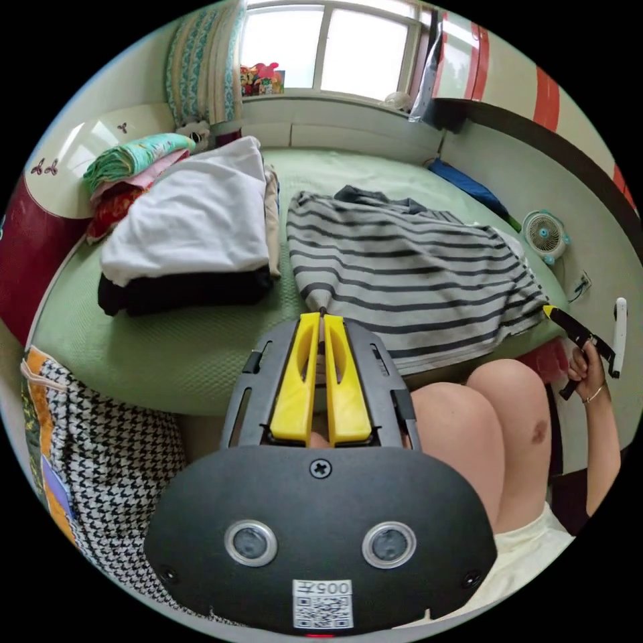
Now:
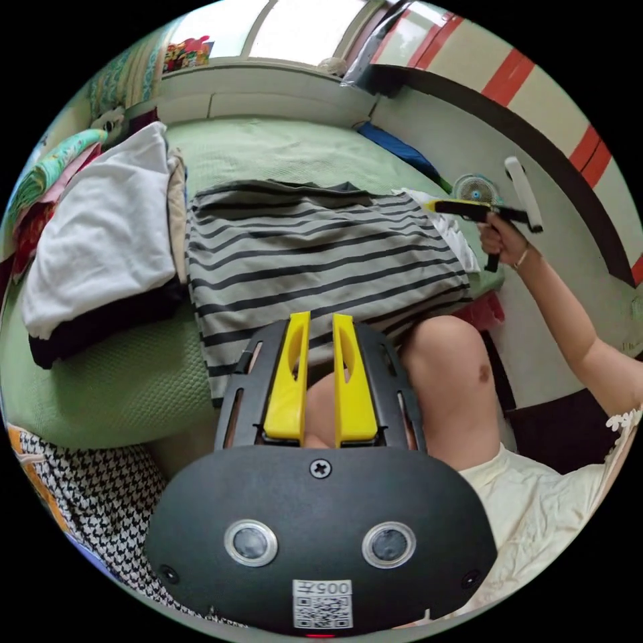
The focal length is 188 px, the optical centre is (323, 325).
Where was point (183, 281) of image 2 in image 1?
[273, 272]
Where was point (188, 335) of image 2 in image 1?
[265, 323]
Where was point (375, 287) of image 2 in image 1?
[450, 310]
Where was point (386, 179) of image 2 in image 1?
[459, 214]
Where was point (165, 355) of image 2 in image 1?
[239, 335]
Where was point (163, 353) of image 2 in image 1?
[237, 333]
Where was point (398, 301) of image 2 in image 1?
[471, 327]
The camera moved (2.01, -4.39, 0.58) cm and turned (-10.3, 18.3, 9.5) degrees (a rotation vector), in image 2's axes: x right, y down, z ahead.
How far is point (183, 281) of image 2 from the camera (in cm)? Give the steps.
Same point in image 1: (273, 272)
Lens distortion: too large to triangulate
Depth by eye ≈ 21.3 cm
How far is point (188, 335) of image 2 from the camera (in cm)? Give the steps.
Same point in image 1: (265, 323)
Lens distortion: too large to triangulate
Depth by eye ≈ 23.2 cm
